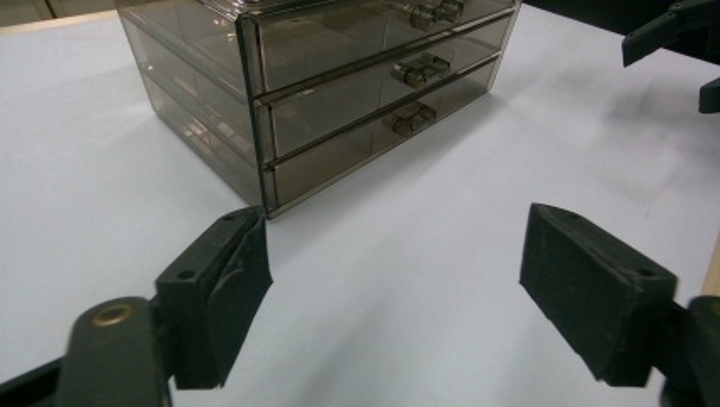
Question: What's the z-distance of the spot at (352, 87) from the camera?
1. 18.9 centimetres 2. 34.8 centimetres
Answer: 1

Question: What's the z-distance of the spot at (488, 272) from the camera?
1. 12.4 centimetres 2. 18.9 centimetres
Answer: 2

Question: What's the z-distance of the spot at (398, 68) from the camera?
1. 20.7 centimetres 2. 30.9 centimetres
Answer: 1

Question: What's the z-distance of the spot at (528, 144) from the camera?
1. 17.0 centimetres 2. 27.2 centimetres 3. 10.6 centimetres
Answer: 2

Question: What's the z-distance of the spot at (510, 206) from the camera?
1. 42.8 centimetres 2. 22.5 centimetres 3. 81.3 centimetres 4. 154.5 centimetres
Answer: 2

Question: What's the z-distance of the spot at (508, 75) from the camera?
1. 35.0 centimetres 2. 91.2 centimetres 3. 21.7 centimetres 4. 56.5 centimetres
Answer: 1

